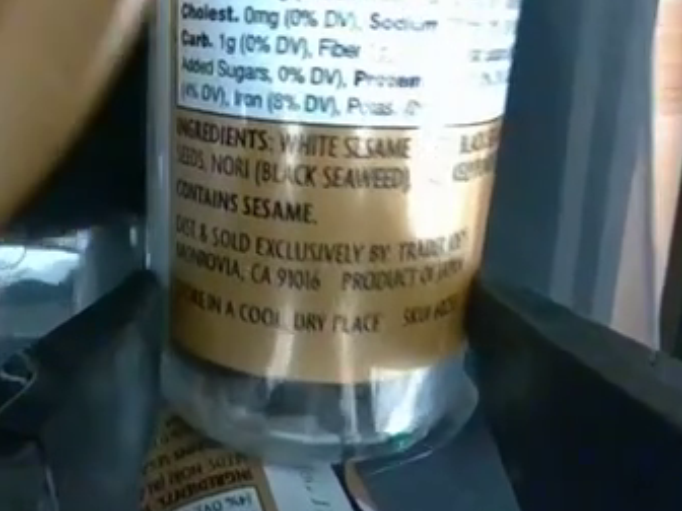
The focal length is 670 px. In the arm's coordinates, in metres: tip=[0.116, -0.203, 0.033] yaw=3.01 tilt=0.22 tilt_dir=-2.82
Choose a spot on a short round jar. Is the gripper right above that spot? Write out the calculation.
Short round jar: at (319, 136)
Spot straight below the gripper: (330, 305)
Error right in the image ≈ -0.007 m
Error up in the image ≈ 0.031 m
Image right, in the arm's axes = (cos(yaw), sin(yaw)) = (cos(3.01), sin(3.01)) = (-0.991, 0.131)
Image up, in the arm's axes = (-sin(yaw), cos(yaw)) = (-0.131, -0.991)
Move = error right × image right + error up × image up = -0.007 × (-0.991, 0.131) + 0.031 × (-0.131, -0.991) = (0.003, -0.032) m
Goal = tip + move = (0.116, -0.203) + (0.003, -0.032) = (0.119, -0.235) m
Length of the move = √(0.003² + (-0.032)²) = 0.032 m
Lined up (within 0.02 m)? 0.032 ≥ 0.02, so no
